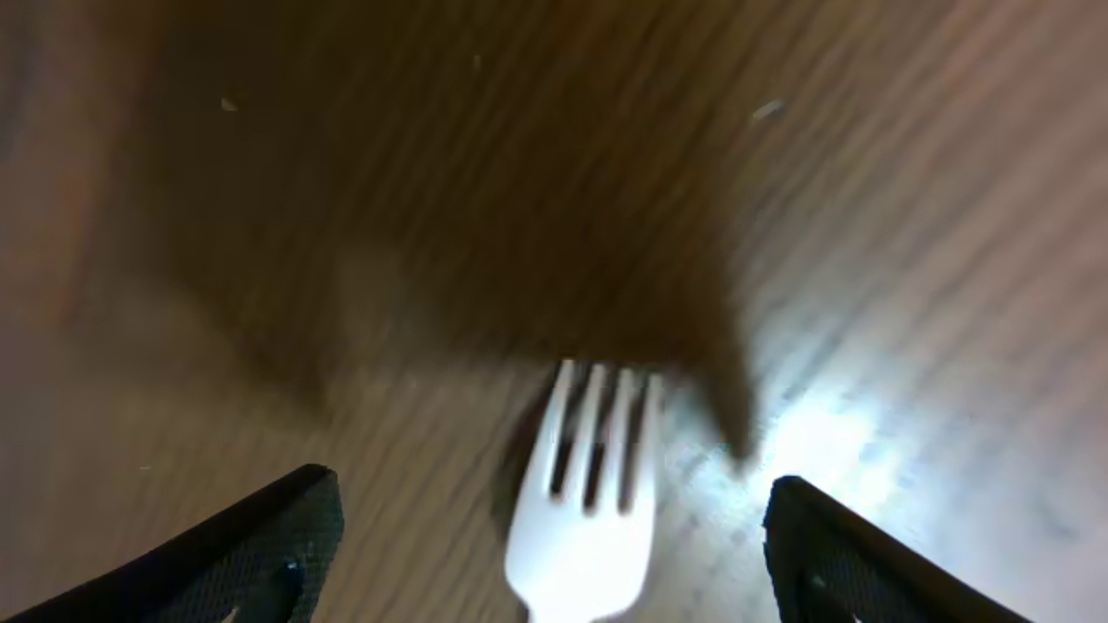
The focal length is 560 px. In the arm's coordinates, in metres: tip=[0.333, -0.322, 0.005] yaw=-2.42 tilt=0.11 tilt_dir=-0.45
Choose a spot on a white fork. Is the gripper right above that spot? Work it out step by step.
White fork: pixel (579, 547)
Spot straight below the gripper: (549, 487)
Gap right in the image ≈ 0.004 m
Gap up in the image ≈ -0.013 m
Image right, in the arm's axes = (cos(yaw), sin(yaw)) = (cos(-2.42), sin(-2.42)) = (-0.751, -0.661)
Image up, in the arm's axes = (-sin(yaw), cos(yaw)) = (0.661, -0.751)
Move = gap right * image right + gap up * image up = 0.004 * (-0.751, -0.661) + (-0.013) * (0.661, -0.751) = (-0.012, 0.007) m
Target = tip + move = (0.333, -0.322) + (-0.012, 0.007) = (0.321, -0.315) m
Length of the move = sqrt((-0.012)^2 + 0.007^2) = 0.014 m
Lined up (within 0.02 m)? 0.014 < 0.02, so yes
